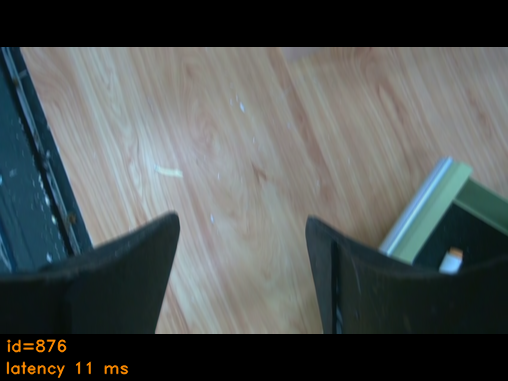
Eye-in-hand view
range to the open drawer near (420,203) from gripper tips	14.9 cm
